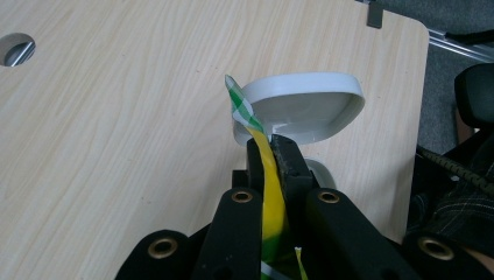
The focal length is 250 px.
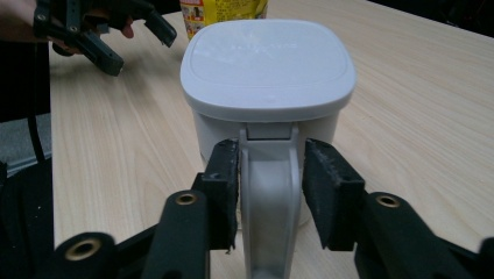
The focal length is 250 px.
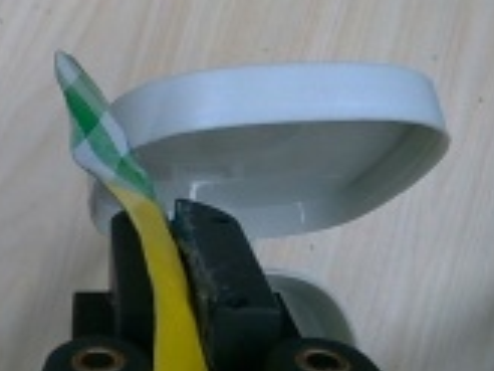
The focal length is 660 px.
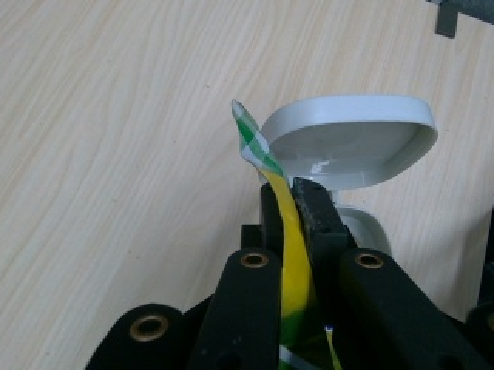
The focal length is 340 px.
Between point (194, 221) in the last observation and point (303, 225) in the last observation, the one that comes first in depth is point (303, 225) in the last observation.
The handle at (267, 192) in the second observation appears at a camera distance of 0.090m.
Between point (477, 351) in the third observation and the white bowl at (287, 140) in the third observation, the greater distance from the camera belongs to point (477, 351) in the third observation.
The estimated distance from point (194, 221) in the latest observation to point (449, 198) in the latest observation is 0.233m.
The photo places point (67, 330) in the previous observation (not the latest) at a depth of 0.268m.
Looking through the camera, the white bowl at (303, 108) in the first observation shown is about 0.149m away.
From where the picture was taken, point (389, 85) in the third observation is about 0.127m away.
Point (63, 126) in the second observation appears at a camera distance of 0.264m.
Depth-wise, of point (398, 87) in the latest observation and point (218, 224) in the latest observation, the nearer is point (218, 224) in the latest observation.
